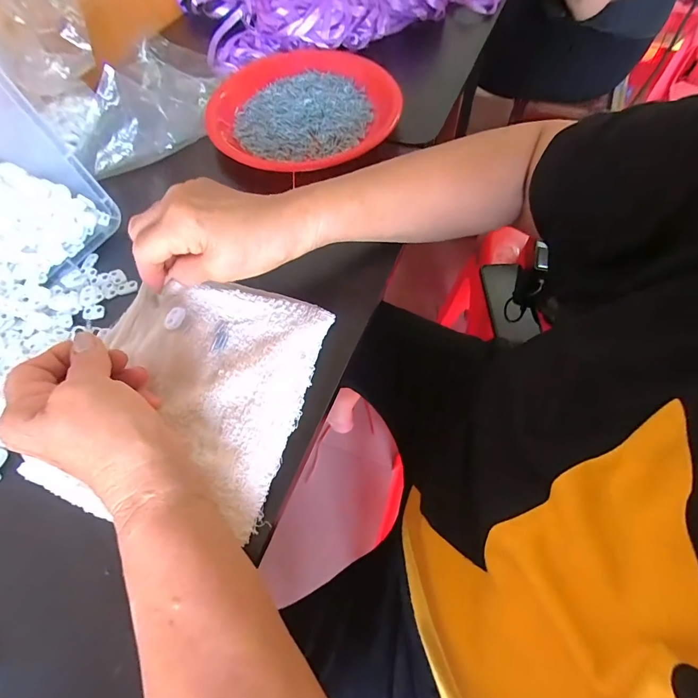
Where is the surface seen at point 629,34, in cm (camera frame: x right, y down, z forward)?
(63.2, -70.8, 83.7)

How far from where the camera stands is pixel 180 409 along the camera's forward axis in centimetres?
27.6

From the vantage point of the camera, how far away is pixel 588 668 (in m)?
0.148

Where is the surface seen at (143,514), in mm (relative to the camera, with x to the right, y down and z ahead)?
(-108, 87, 195)

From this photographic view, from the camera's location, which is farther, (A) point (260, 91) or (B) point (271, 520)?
(A) point (260, 91)

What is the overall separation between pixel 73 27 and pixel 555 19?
37.31 inches

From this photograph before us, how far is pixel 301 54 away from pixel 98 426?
0.512 meters

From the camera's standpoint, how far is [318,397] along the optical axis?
0.298 meters

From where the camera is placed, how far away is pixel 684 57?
1.055m

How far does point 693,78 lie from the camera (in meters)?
1.176

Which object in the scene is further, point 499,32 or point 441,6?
point 499,32

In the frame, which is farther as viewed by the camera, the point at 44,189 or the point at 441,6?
the point at 441,6

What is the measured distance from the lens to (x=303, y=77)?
47.5 cm

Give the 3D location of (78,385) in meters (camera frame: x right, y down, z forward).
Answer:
(-0.150, 0.020, 0.206)

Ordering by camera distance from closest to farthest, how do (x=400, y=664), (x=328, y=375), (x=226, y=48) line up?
1. (x=328, y=375)
2. (x=400, y=664)
3. (x=226, y=48)

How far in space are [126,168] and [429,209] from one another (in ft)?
1.192

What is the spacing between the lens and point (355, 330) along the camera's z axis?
1.059ft

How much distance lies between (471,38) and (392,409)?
1.980 feet

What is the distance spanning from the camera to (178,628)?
7.09 inches

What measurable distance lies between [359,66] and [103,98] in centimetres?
30.3

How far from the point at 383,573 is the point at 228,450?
13.98 inches

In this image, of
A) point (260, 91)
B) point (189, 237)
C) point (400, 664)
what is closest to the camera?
point (189, 237)

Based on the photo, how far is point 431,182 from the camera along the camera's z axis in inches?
12.05
